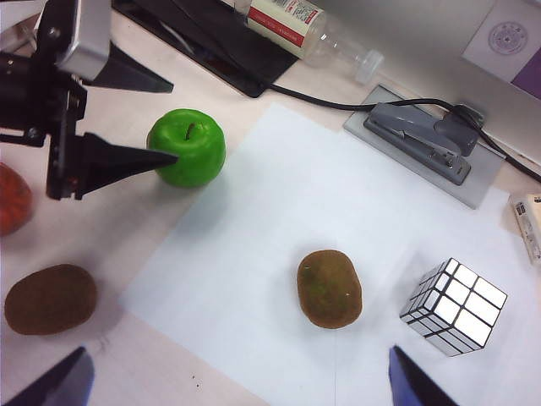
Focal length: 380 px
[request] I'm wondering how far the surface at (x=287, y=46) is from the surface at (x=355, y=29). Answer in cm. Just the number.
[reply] 9.0
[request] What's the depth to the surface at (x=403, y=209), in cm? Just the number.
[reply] 44.0
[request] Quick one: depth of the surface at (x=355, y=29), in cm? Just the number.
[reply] 50.0
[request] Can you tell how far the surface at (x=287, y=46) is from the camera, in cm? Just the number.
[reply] 50.7
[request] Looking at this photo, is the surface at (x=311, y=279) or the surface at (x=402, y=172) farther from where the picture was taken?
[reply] surface at (x=402, y=172)
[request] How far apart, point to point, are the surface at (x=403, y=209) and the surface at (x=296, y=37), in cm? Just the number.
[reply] 25.1
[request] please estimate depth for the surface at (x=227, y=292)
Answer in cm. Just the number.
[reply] 38.3
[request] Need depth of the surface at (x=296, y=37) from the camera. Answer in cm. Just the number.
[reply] 48.7
